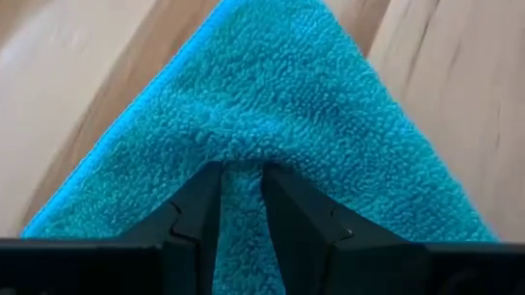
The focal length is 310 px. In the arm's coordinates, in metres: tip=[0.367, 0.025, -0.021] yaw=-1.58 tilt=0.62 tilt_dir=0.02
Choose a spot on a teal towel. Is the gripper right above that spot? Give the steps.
Teal towel: at (275, 131)
Spot straight below the gripper: (248, 178)
Gap right in the image ≈ 0.009 m
Gap up in the image ≈ 0.015 m
Image right, in the arm's axes = (cos(yaw), sin(yaw)) = (cos(-1.58), sin(-1.58)) = (-0.009, -1.000)
Image up, in the arm's axes = (-sin(yaw), cos(yaw)) = (1.000, -0.009)
Move = gap right × image right + gap up × image up = 0.009 × (-0.009, -1.000) + 0.015 × (1.000, -0.009) = (0.015, -0.009) m
New position = tip + move = (0.367, 0.025) + (0.015, -0.009) = (0.382, 0.016) m
Distance to move = √(0.015² + (-0.009)²) = 0.017 m
Lined up (within 0.02 m)? 0.017 < 0.02, so yes
